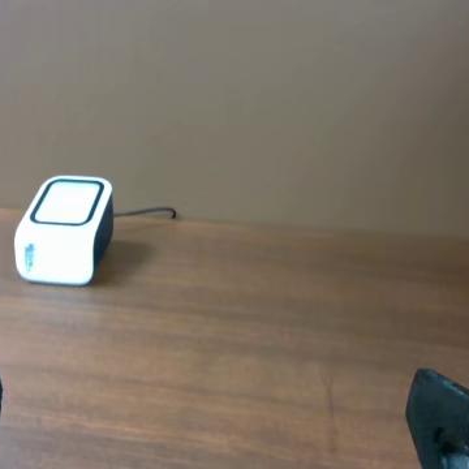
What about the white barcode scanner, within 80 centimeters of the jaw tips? yes
